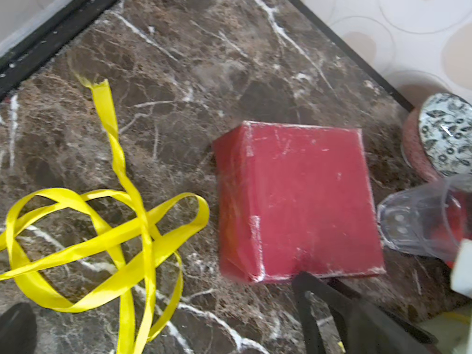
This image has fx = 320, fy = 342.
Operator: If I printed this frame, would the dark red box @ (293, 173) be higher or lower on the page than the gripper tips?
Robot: higher
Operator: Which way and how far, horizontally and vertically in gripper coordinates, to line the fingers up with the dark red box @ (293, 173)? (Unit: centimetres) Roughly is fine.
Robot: 9 centimetres right, 6 centimetres down
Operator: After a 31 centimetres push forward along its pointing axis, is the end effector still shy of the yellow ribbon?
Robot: nope
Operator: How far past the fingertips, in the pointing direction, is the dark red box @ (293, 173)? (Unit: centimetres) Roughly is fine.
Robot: 18 centimetres
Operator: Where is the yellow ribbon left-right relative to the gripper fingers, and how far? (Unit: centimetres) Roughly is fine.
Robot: 3 centimetres left
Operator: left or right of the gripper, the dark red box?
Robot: right
